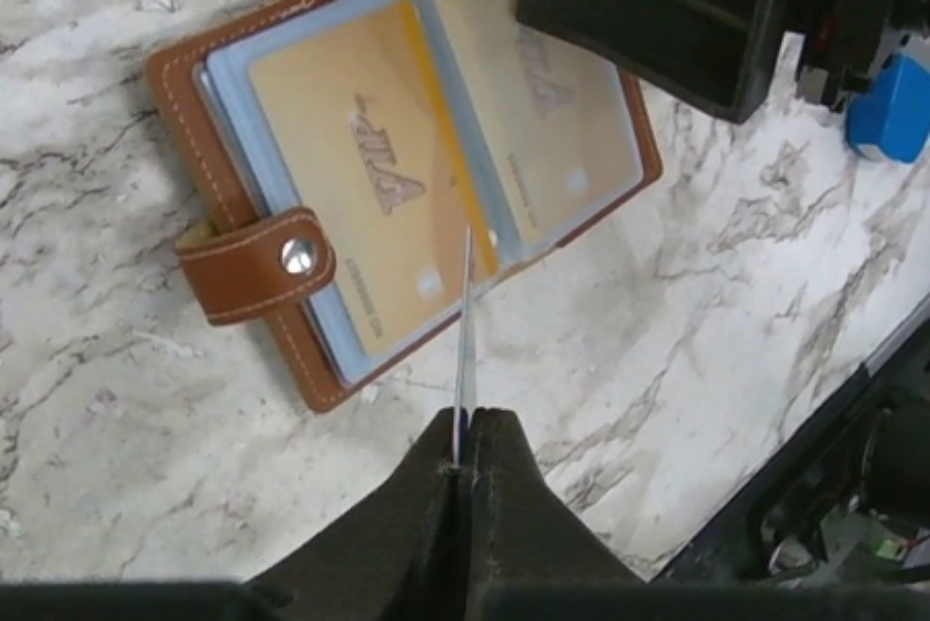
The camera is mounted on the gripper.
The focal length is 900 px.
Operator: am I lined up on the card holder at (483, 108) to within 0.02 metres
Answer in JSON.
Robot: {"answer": false}
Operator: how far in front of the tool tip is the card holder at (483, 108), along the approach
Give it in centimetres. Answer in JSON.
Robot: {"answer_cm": 13.6}
